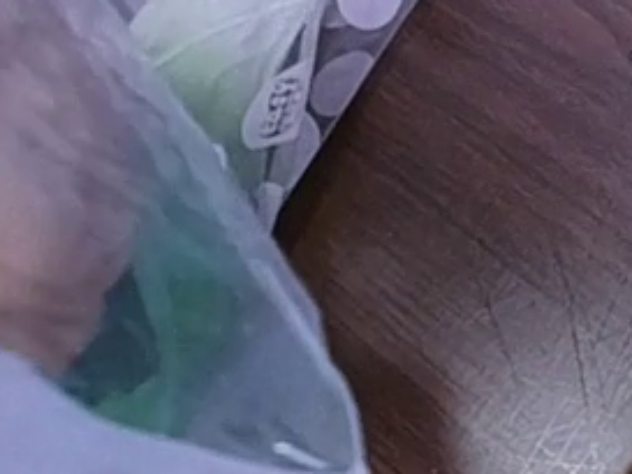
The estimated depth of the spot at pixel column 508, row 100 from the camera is 26.1cm.
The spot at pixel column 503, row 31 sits 26.8cm from the camera.
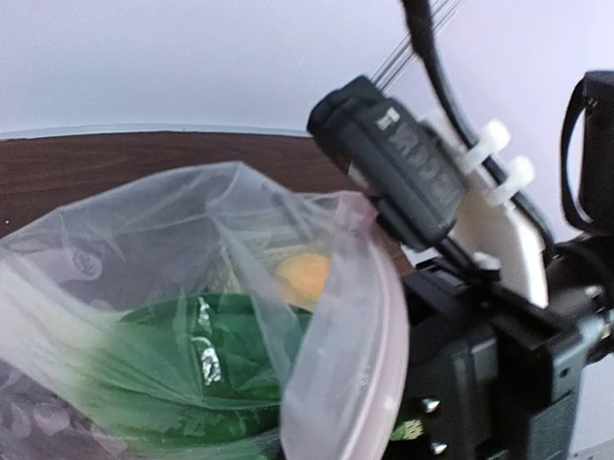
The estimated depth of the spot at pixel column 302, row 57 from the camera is 50.8cm.
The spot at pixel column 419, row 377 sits 7.9cm from the camera.
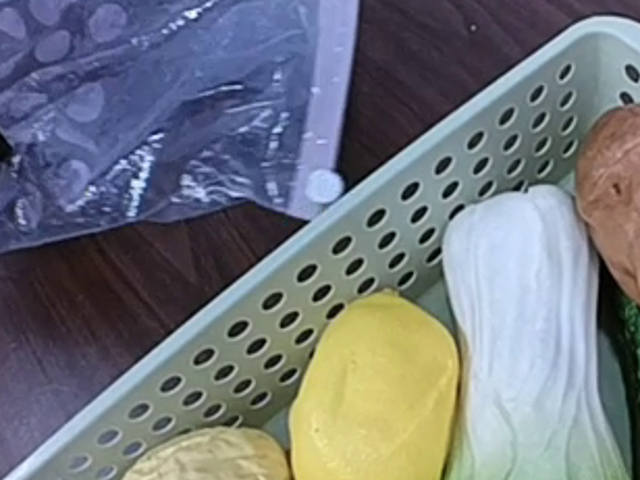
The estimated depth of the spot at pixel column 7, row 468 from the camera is 31.5cm.
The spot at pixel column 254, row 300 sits 22.7cm from the camera.
